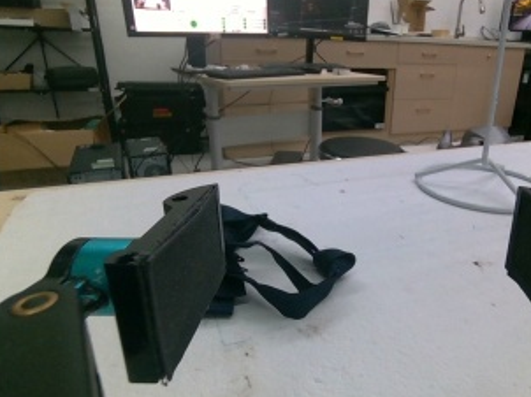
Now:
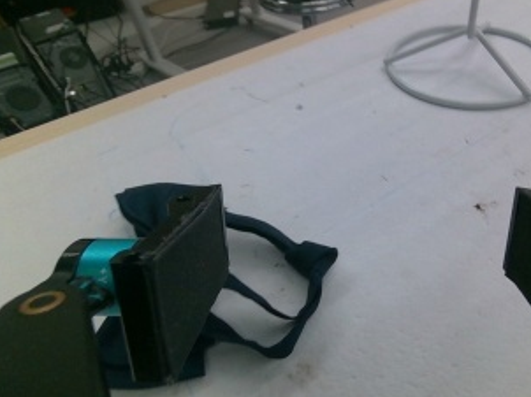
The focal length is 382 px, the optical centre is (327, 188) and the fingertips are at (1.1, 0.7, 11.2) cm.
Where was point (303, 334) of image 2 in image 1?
[316, 308]
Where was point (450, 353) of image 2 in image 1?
[436, 340]
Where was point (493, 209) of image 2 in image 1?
[488, 266]
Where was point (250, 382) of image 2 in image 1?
[266, 328]
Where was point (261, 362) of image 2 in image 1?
[278, 318]
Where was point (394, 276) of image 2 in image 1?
[398, 290]
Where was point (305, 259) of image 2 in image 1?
[326, 257]
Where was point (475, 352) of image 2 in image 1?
[458, 343]
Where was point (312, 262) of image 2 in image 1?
[332, 259]
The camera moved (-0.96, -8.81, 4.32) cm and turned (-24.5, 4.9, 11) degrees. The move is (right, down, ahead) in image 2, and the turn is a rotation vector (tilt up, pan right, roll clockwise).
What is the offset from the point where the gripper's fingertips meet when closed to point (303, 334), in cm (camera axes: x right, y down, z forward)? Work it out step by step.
Match in image 1: (316, 308)
Lens distortion: small
Without the rotation = (316, 308) rotated by (24.5, -4.9, -11) degrees = (291, 145)
Shift in y = 145 - 334 = -189 px
Pixels from centre = 145 - 188 = -43 px
Depth = (focal length × move down - pixels from centre × move ahead) / shift = (382 × (-8.81) - (-43) × 4.32) / (-189) = (-3365.42 - (-185.76)) / (-189) = -3179.66 / (-189) = 16.8 cm
Right of the camera = (x - centre x) × depth / focal length = (303 - 327) × 16.8 / 382 = -1.1 cm
Down from the camera = (y - centre y) × depth / focal length = (334 - 188) × 16.8 / 382 = 6.4 cm
From the fingertips = (right, down, depth) - fingertips = (-1.1, 6.4, 16.8) - (1.1, 0.7, 11.2) = (-2.2, 5.7, 5.6) cm
Would the fingertips close on that exact spot? no
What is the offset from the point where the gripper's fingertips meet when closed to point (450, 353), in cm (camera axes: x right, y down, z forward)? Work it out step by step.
Match in image 1: (436, 340)
Lens distortion: small
Without the rotation = (436, 340) rotated by (24.5, -4.9, -11) degrees = (405, 151)
Shift in y = 151 - 353 = -202 px
Pixels from centre = 151 - 188 = -37 px
Depth = (focal length × move down - pixels from centre × move ahead) / shift = (382 × (-8.81) - (-37) × 4.32) / (-202) = (-3365.42 - (-159.84)) / (-202) = -3205.58 / (-202) = 15.9 cm
Right of the camera = (x - centre x) × depth / focal length = (450 - 327) × 15.9 / 382 = 5.1 cm
Down from the camera = (y - centre y) × depth / focal length = (353 - 188) × 15.9 / 382 = 6.9 cm
From the fingertips = (right, down, depth) - fingertips = (5.1, 6.9, 15.9) - (1.1, 0.7, 11.2) = (4.0, 6.2, 4.7) cm
Would the fingertips close on that exact spot? no
